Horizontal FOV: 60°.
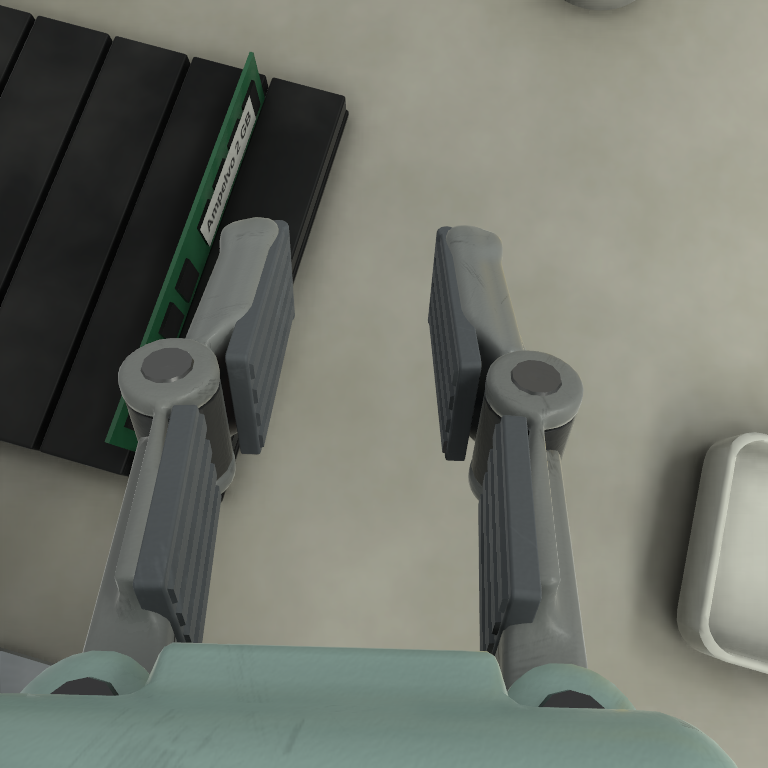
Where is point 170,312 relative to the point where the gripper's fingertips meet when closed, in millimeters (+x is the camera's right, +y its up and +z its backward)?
(-61, 7, -71)

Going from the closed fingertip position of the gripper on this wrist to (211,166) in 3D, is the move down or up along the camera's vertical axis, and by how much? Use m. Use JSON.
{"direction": "up", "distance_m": 0.054}

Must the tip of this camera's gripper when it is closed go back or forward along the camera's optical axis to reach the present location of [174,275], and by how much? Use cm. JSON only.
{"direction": "forward", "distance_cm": 6.9}

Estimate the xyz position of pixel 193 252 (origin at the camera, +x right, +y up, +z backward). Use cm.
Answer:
(-6.1, 4.2, -21.5)

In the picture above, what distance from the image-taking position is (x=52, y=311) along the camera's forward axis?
0.222 metres

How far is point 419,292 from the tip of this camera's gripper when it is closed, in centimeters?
10.5

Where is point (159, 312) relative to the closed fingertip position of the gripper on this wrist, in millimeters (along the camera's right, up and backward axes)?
(-63, 7, -65)

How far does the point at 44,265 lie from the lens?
0.225 m

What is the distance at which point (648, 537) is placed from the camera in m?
0.221

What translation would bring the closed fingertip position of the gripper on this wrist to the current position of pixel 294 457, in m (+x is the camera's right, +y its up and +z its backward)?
(-0.025, -0.039, -0.089)

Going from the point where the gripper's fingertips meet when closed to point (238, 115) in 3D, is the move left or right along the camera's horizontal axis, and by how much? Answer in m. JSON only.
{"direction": "left", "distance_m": 0.043}

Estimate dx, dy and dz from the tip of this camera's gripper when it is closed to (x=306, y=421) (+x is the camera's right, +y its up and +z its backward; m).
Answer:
(-0.021, -0.027, -0.091)

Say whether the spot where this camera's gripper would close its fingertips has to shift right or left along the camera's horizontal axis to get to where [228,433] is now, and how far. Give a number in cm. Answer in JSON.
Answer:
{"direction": "left", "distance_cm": 2.1}

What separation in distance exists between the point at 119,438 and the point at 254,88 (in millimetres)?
124

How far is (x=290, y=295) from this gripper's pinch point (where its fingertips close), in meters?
0.018

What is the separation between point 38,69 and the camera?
240 mm

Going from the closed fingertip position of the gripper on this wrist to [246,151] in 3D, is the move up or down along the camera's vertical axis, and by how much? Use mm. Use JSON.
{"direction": "up", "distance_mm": 67}

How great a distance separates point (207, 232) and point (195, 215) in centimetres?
1.1

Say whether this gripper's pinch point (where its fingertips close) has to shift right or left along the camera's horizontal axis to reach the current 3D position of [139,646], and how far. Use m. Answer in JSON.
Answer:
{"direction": "left", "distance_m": 0.024}

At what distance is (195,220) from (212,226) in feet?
0.042
